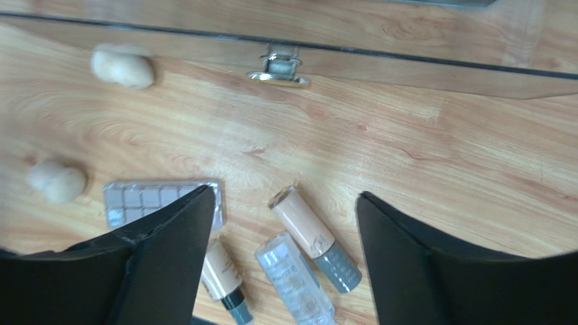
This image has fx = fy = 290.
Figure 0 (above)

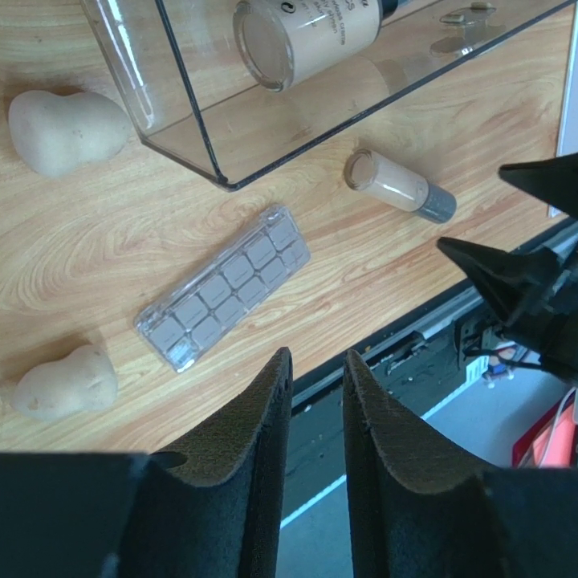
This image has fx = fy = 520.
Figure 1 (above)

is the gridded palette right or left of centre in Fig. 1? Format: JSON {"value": "left"}
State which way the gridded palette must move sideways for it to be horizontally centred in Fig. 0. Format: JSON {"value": "right"}
